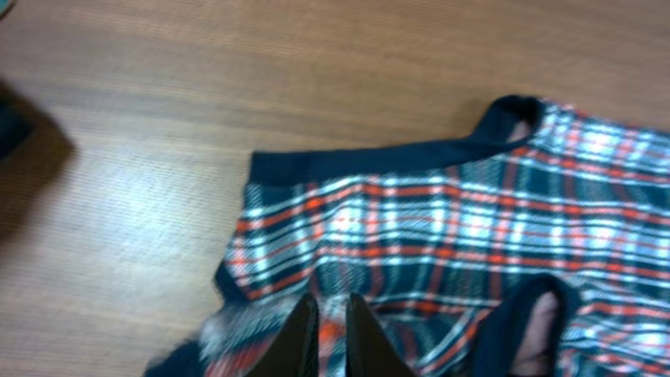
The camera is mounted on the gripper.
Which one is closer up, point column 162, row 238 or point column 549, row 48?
Between point column 549, row 48 and point column 162, row 238, the nearer to the camera turns out to be point column 162, row 238.
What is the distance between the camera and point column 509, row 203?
Point column 509, row 203 is at a depth of 22 cm.
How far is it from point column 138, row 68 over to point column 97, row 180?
In the real scene, point column 138, row 68 and point column 97, row 180 are separated by 8 cm, point to point.
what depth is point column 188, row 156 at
The camera sees point column 188, row 156 at a depth of 21 cm.
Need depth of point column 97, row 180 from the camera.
In camera coordinates, point column 97, row 180 has a depth of 20 cm.
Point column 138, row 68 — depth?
In this image, the depth of point column 138, row 68 is roughly 22 cm.
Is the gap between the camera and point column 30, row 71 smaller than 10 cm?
No
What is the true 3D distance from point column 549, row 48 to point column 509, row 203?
Straight-line distance, point column 549, row 48 to point column 509, row 203: 14 cm.
